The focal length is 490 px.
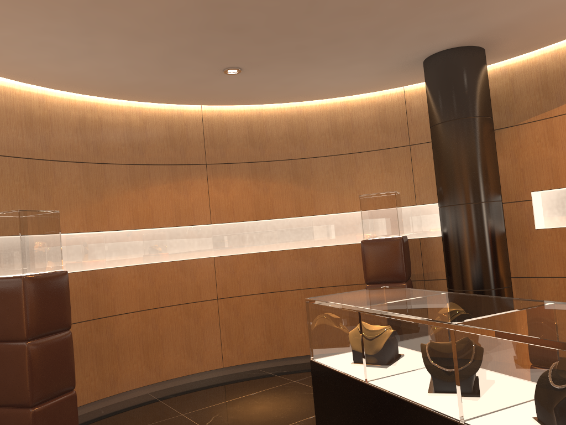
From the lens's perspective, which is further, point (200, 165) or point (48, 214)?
point (200, 165)

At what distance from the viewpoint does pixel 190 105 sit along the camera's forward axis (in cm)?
606

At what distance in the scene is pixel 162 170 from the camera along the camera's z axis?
582cm

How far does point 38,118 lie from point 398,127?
160 inches

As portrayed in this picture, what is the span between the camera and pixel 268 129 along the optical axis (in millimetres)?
6314

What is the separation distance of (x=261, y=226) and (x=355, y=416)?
3838 mm

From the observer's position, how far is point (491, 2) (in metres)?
3.89

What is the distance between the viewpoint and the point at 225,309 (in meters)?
6.02

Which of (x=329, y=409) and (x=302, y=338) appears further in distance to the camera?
(x=302, y=338)

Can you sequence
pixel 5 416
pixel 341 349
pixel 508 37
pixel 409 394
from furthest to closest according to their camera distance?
pixel 508 37 → pixel 5 416 → pixel 341 349 → pixel 409 394

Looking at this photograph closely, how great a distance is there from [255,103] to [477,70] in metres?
2.62

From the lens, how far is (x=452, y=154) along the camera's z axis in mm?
4827

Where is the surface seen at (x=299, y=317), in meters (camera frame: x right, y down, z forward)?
(0.21, 1.33, 6.21)

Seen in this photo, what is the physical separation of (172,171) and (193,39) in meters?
2.13

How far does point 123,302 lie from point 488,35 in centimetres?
460

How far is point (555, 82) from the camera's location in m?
5.07

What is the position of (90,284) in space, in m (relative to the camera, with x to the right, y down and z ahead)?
(-2.03, 0.76, 5.15)

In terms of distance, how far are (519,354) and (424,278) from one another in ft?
14.8

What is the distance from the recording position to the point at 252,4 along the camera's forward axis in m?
3.56

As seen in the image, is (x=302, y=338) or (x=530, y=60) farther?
(x=302, y=338)

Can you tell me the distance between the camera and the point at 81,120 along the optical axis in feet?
17.3

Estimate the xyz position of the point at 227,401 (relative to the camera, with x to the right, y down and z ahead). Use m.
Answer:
(-0.57, 1.92, 5.00)

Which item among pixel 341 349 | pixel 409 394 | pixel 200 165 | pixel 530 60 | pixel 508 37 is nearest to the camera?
pixel 409 394
